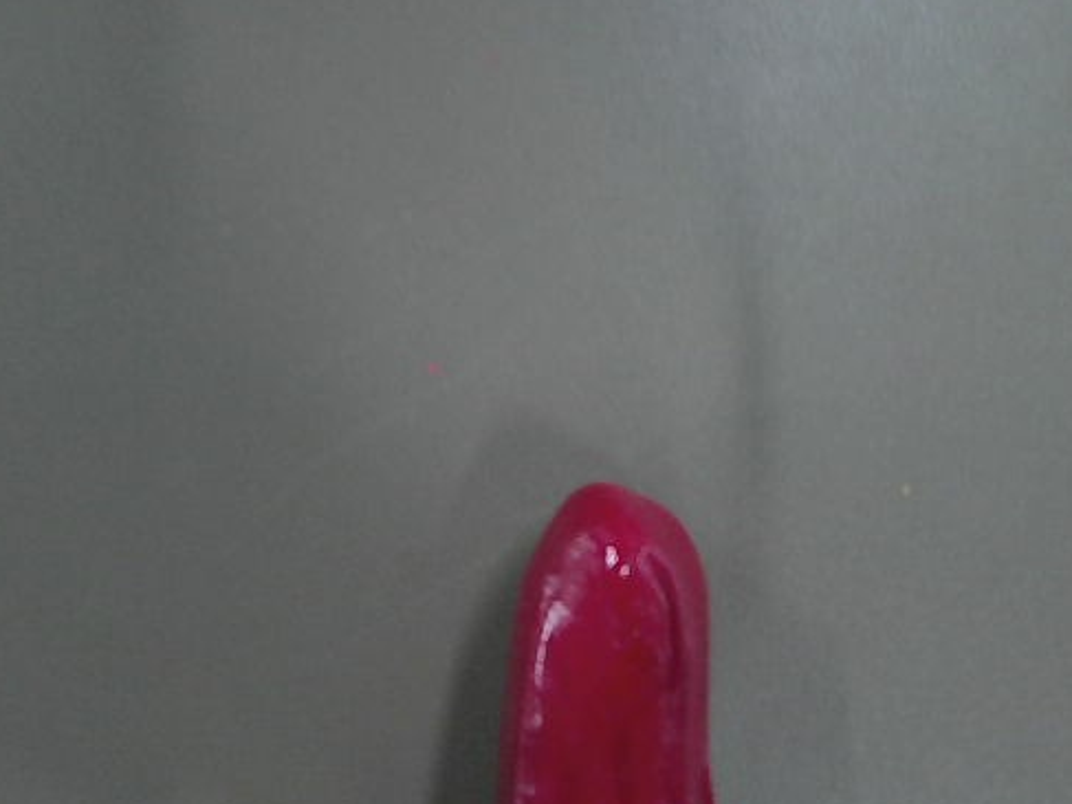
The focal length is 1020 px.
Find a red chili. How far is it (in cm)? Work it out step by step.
Pixel: (606, 763)
Endpoints: (507, 694), (707, 694)
Size in the image = 707 - 507 = 200 px
Actual size ~ 2.9 cm
Distance from the camera = focal length * actual size / size in the image = 1020 * 2.9 / 200 = 14.8 cm
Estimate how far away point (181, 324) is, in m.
0.169
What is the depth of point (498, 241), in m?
0.172
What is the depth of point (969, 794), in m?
0.169
